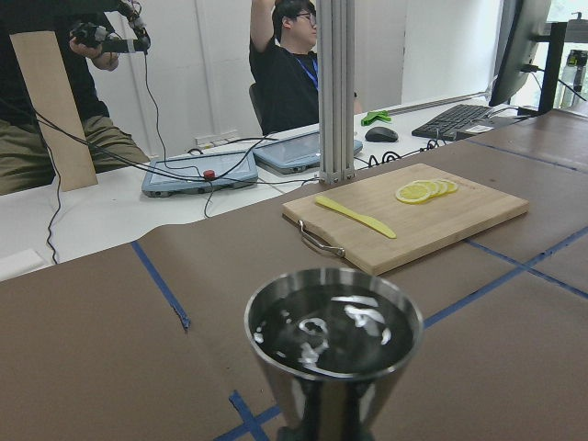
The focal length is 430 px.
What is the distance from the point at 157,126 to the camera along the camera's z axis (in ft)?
8.27

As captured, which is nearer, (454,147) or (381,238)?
(381,238)

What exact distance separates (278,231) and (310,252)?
8.3 centimetres

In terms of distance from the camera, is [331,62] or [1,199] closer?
[331,62]

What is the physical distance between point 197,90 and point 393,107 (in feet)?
4.41

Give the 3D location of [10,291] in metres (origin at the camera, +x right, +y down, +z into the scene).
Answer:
(-0.378, 0.092, 0.567)

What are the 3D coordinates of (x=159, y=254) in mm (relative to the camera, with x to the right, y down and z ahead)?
(-199, 46, 631)

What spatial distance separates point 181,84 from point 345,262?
223.8 cm

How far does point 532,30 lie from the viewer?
1213 millimetres

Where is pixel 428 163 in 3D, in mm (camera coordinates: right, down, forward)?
(286, -128, 912)

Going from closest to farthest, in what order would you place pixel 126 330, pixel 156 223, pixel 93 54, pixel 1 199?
pixel 126 330 → pixel 156 223 → pixel 1 199 → pixel 93 54

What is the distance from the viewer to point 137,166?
1.26 metres

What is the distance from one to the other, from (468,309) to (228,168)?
0.80 metres

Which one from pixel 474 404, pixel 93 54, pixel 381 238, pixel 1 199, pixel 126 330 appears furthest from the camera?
pixel 93 54

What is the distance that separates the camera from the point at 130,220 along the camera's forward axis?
0.98 m

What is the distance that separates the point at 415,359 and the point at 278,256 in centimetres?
24.8

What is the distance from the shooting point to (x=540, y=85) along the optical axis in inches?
51.58

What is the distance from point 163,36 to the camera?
236.6cm

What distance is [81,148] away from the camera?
1135 mm

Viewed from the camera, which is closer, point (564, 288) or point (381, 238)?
point (564, 288)

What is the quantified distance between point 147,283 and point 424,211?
0.42 m

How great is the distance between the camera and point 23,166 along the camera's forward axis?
1.27 meters

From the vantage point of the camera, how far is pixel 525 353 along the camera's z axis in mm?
427
